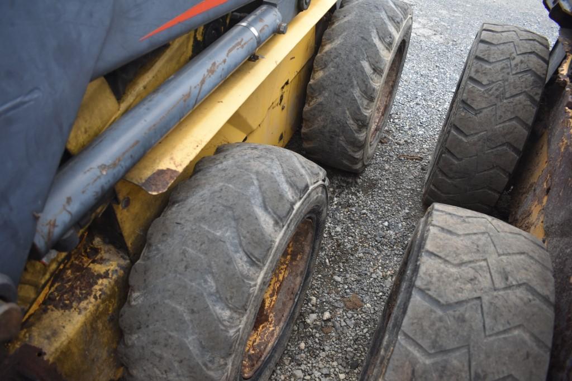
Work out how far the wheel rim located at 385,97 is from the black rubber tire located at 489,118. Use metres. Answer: Approximately 0.705 metres.
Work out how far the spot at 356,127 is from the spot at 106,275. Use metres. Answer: Approximately 1.068 metres.
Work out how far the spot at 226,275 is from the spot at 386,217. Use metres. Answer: Approximately 1.167 metres.
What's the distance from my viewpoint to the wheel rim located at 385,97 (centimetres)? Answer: Estimated at 282.9 centimetres.
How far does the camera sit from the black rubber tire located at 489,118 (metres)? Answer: The black rubber tire located at 489,118 sits about 2.179 metres away.
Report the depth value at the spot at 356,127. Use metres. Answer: 2.291 metres or so.
